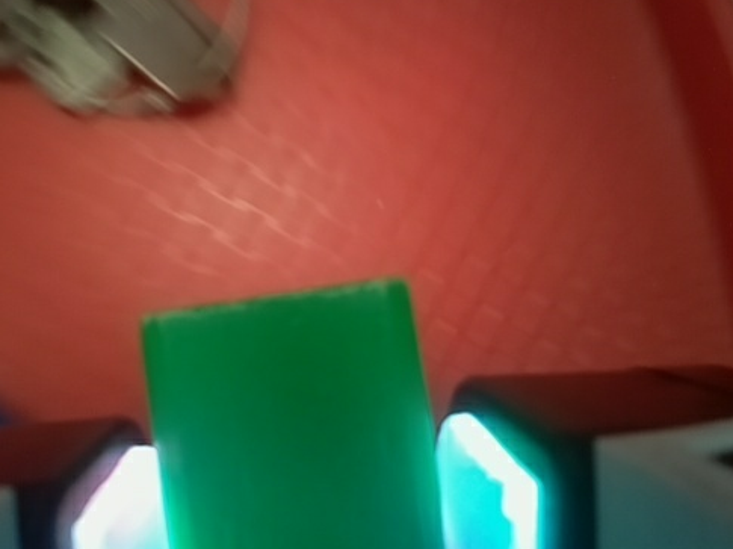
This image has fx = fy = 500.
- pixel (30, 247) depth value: 10 centimetres
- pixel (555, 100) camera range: 12 centimetres
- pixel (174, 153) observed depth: 10 centimetres
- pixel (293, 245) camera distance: 11 centimetres
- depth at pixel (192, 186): 10 centimetres
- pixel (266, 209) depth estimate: 11 centimetres
